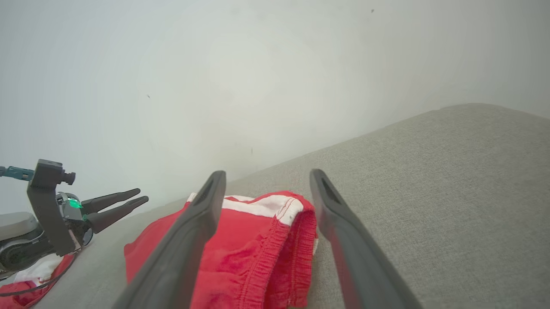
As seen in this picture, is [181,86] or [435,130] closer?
[435,130]

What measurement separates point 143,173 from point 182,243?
72.5cm

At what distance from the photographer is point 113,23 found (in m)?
0.492

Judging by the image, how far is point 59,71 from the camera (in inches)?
21.74

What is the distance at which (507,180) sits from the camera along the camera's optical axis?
0.679ft

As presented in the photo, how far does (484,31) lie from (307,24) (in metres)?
0.390

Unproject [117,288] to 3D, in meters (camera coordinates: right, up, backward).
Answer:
(-0.231, -0.171, -0.297)

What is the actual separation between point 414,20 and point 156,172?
31.24 inches

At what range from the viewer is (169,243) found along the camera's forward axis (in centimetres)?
7.0

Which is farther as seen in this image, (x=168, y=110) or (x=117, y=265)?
(x=168, y=110)

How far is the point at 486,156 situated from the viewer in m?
0.249

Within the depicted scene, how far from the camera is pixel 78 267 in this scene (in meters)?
0.412

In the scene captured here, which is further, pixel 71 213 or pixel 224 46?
pixel 224 46

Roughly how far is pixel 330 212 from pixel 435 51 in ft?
1.925

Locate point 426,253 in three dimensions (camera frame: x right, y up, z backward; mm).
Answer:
(130, -72, -179)

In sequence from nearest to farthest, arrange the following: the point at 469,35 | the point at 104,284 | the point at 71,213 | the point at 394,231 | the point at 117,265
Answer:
1. the point at 394,231
2. the point at 71,213
3. the point at 104,284
4. the point at 117,265
5. the point at 469,35

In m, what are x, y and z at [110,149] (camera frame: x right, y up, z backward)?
(-0.521, 0.069, -0.648)

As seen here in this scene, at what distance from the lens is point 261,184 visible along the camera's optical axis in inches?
15.89

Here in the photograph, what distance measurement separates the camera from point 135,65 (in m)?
0.531

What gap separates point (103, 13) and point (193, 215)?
2.238 ft

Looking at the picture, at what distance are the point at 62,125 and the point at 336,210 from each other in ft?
2.905

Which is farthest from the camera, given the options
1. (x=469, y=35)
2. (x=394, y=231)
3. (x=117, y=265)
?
(x=469, y=35)

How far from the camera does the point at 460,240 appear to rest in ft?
0.581
